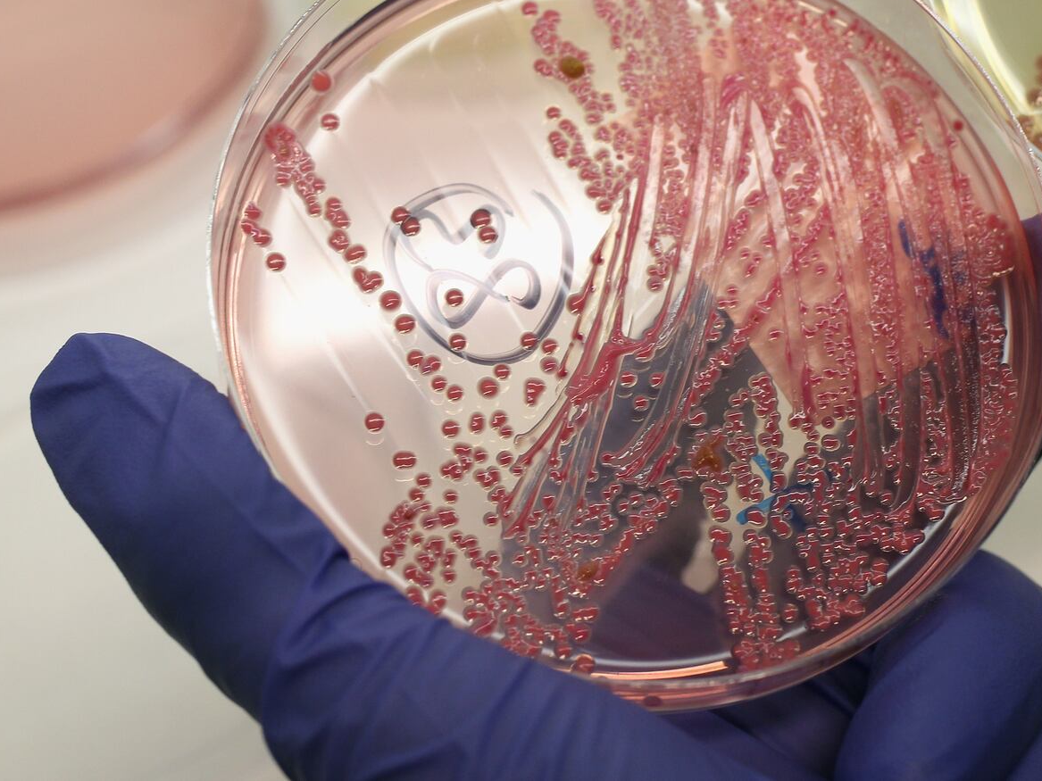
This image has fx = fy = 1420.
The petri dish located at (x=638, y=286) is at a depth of 15.2 cm.
